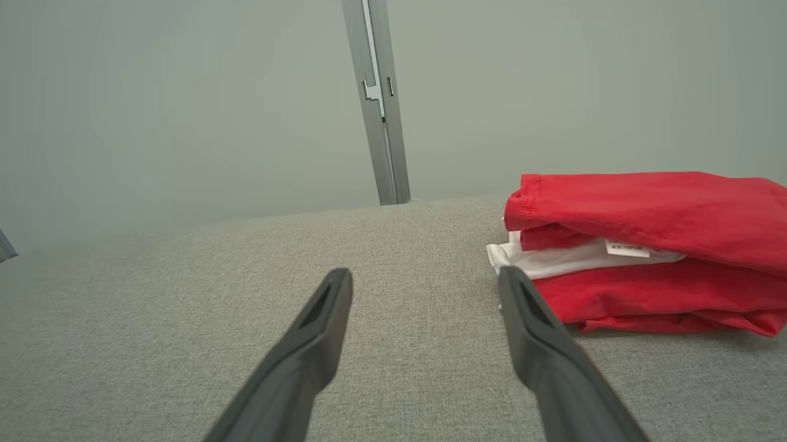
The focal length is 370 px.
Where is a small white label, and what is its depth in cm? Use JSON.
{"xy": [626, 248], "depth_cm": 23.0}
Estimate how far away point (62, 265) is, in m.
0.45
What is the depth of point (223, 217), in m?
0.74
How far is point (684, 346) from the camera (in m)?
0.24
